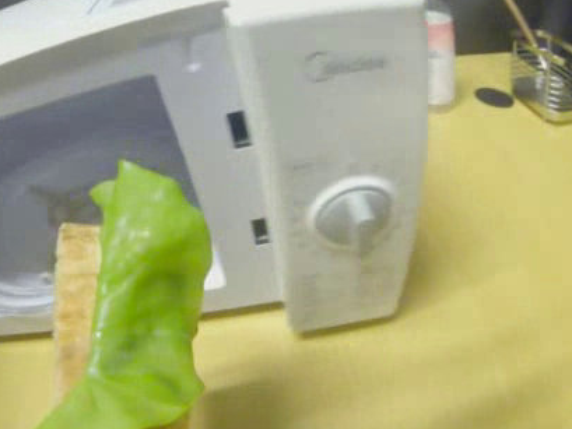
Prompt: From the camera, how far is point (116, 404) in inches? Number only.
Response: 3.3

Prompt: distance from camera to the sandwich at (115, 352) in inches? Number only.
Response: 3.6

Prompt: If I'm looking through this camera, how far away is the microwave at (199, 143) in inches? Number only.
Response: 9.1

